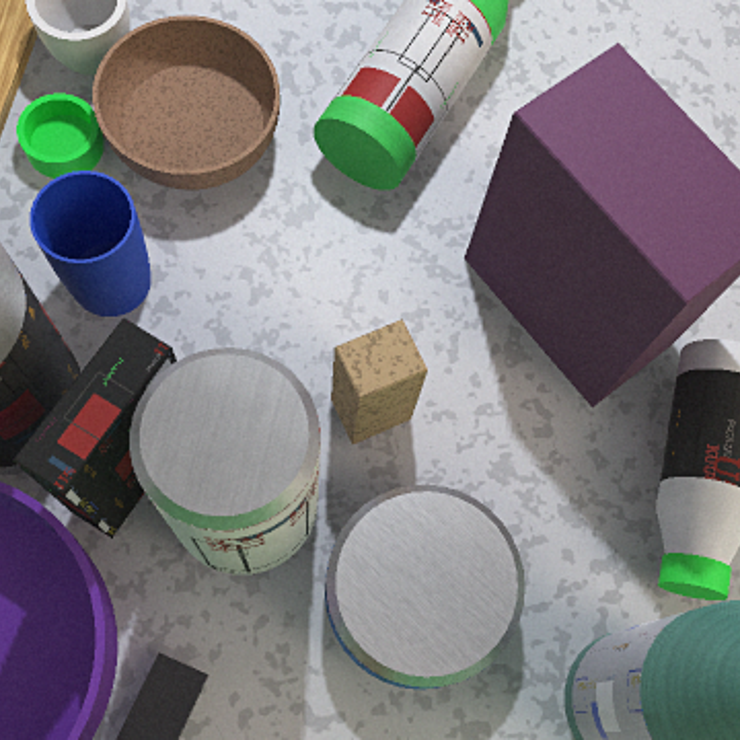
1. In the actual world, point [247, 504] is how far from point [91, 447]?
Roughly 7 cm.
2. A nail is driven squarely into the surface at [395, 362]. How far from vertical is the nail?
Roughly 0 deg.
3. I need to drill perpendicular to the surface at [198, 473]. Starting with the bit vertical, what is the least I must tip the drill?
Roughly 0 deg.
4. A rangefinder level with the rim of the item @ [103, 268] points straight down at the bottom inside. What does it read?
Roughly 6 cm.
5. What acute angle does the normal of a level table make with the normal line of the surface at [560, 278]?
Roughly 90 deg.
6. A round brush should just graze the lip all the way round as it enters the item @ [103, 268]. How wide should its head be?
Roughly 4 cm.
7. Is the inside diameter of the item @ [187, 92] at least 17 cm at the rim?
No.
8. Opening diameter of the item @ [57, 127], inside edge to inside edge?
Roughly 3 cm.
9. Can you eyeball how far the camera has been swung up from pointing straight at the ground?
Roughly 19 deg.
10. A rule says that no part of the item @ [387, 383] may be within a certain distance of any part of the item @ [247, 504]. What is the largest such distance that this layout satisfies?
Roughly 2 cm.
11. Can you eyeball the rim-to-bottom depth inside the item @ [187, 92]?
Roughly 3 cm.
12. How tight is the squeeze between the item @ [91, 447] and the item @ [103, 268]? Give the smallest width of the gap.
Roughly 4 cm.
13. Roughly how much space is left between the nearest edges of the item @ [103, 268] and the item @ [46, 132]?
Roughly 4 cm.
